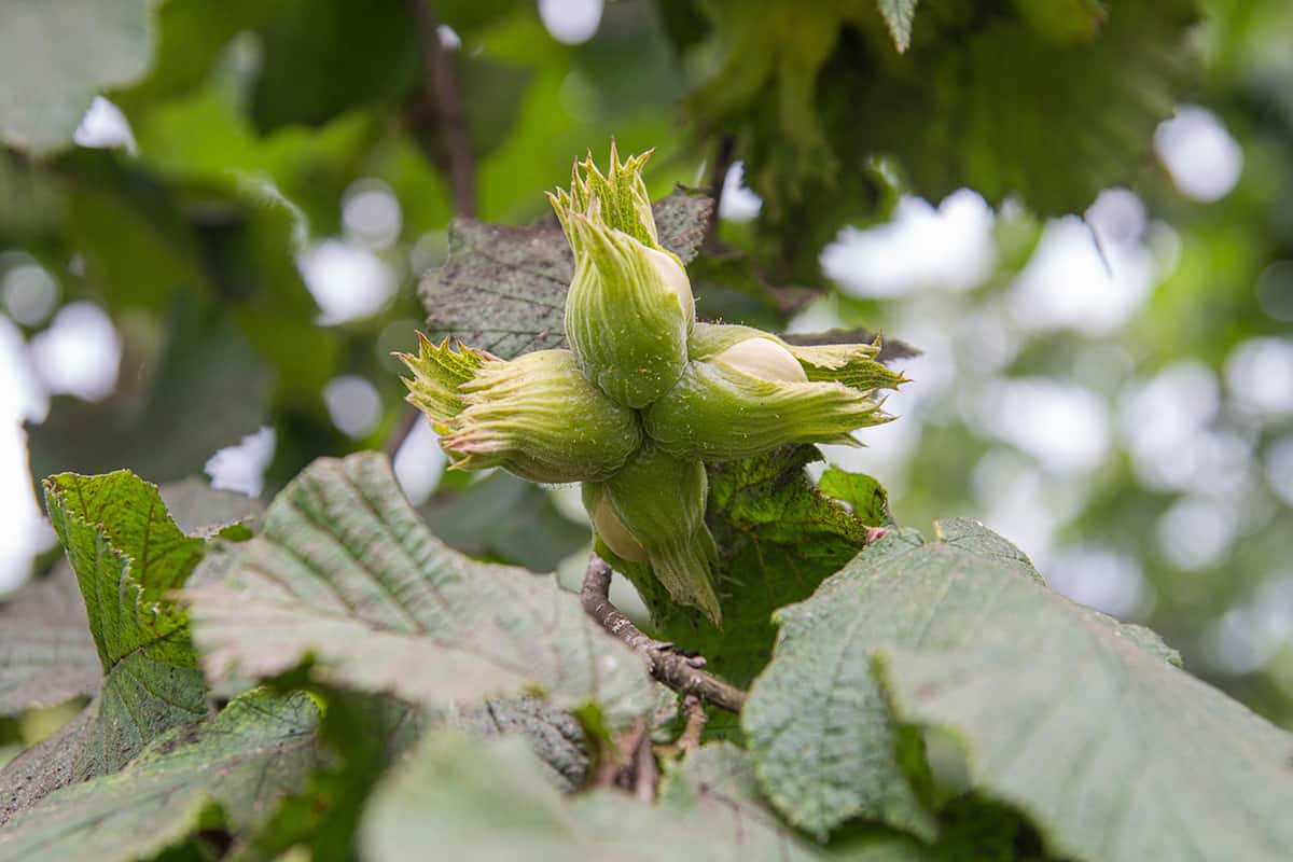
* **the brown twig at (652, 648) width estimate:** 0.3 centimetres.
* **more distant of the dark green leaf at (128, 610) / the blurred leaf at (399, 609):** The dark green leaf.
